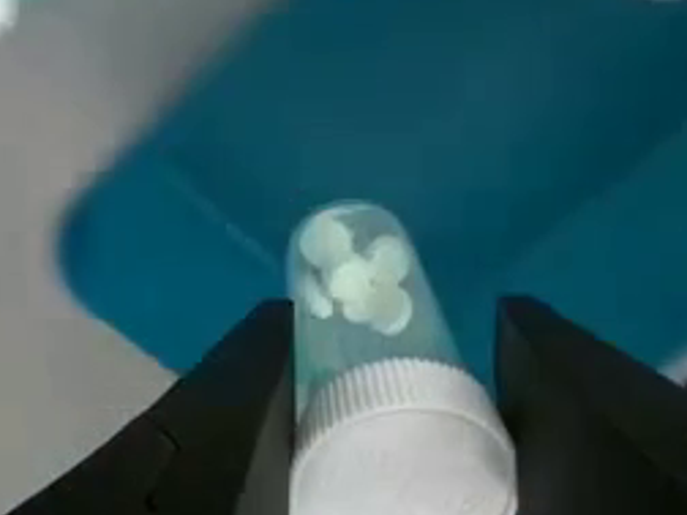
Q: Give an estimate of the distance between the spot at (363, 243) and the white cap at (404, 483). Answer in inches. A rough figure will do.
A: About 2 in
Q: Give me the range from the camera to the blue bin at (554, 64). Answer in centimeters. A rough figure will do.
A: About 24 cm
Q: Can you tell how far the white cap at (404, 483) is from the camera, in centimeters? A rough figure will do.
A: About 9 cm
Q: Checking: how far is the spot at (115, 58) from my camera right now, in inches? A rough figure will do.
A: About 9 in
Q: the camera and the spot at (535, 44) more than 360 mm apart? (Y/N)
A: N
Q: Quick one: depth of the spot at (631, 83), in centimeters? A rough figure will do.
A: About 24 cm
